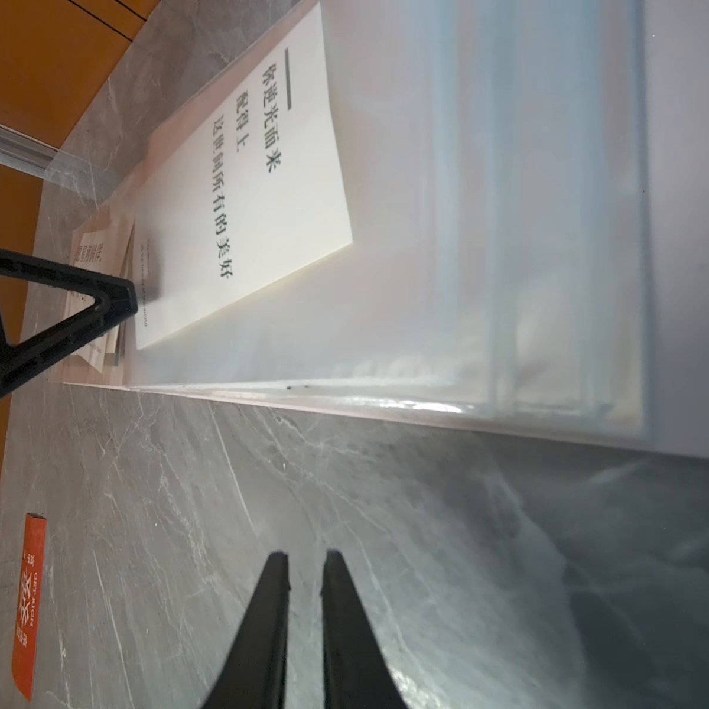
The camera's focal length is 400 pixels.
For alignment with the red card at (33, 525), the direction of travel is left.
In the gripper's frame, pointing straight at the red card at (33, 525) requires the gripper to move down.
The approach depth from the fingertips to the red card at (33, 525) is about 22.8 centimeters.
